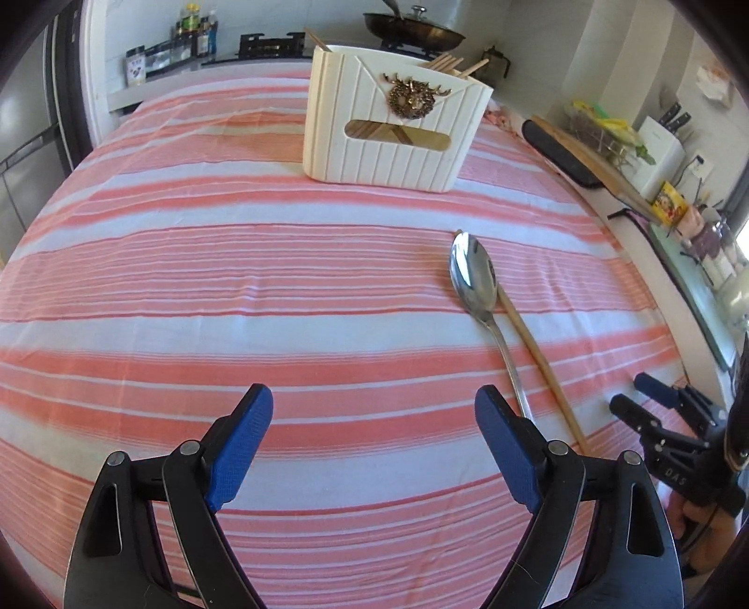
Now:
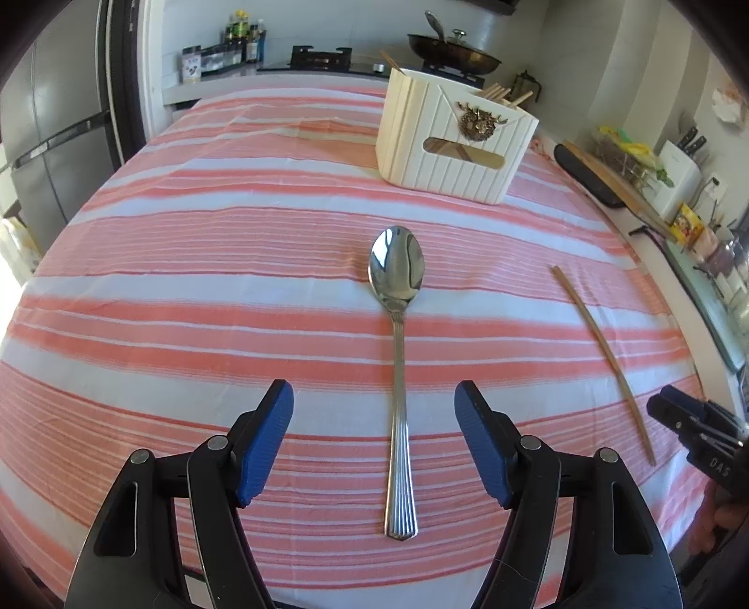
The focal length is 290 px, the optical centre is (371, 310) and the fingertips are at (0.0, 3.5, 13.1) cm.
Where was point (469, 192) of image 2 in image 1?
[409, 180]
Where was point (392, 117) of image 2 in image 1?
[310, 101]
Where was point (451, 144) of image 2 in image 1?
[384, 125]
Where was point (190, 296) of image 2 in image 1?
[90, 345]
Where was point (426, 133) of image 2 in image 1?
[346, 115]
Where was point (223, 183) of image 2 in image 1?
[133, 202]
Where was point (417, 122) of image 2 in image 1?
[335, 102]
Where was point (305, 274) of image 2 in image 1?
[193, 312]
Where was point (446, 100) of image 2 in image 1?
[368, 73]
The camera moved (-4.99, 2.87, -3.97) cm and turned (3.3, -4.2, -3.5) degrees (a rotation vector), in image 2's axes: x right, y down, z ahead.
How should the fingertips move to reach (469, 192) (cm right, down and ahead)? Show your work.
Same point in image 1: (409, 180)
Lens distortion: too large to triangulate
Depth ≈ 30.2 cm
Right of the camera ≈ 11.3 cm
Down from the camera ≈ -13.6 cm
From the fingertips = (right, down, depth) − fingertips = (11.3, -13.6, 30.2) − (0.0, 3.5, 13.1) = (11.3, -17.1, 17.1) cm
If I closed now, would that point be between the fingertips? no
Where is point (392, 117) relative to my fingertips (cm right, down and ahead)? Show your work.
Same point in image 1: (310, 101)
Lens distortion: too large to triangulate
Depth ≈ 25.6 cm
Right of the camera ≈ 2.2 cm
Down from the camera ≈ -20.2 cm
From the fingertips = (right, down, depth) − fingertips = (2.2, -20.2, 25.6) − (0.0, 3.5, 13.1) = (2.2, -23.7, 12.5) cm
If I closed now, would that point be between the fingertips? no
